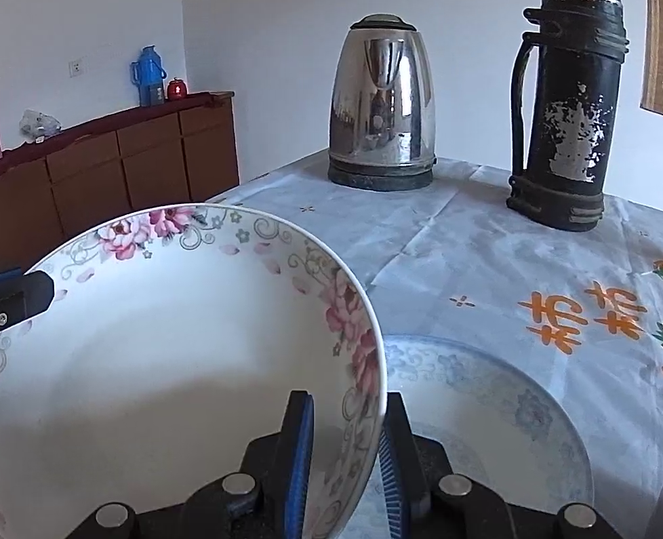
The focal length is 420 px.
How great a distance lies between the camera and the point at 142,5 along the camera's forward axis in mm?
1990

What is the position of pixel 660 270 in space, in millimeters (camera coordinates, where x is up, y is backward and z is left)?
(5, -373, -381)

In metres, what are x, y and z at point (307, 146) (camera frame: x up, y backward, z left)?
(0.673, -2.216, 0.133)

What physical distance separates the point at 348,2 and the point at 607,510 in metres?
2.09

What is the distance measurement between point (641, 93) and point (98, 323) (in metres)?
1.86

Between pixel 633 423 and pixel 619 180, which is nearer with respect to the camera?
pixel 633 423

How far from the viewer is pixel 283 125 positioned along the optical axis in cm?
223.4

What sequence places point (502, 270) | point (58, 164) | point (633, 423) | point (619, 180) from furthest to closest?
point (58, 164)
point (619, 180)
point (502, 270)
point (633, 423)

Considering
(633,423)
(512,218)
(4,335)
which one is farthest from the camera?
(512,218)

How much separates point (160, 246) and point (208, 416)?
8.4cm

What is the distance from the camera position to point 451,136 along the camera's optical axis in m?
1.76

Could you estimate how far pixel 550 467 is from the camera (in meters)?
0.17

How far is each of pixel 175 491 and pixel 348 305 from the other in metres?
0.09

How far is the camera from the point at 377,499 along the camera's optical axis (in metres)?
0.18

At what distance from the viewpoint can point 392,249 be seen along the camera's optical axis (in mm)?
412

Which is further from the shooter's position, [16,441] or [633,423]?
[633,423]

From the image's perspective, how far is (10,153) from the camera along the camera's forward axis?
1517 millimetres

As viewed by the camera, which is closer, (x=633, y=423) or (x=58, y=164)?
(x=633, y=423)

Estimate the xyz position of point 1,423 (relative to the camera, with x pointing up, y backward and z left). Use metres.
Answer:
(-0.057, -0.117, 0.130)

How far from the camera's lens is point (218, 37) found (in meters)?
2.19

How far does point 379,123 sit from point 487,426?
44.3 centimetres

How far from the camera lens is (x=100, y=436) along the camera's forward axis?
127 millimetres

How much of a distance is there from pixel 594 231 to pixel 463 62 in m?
1.41
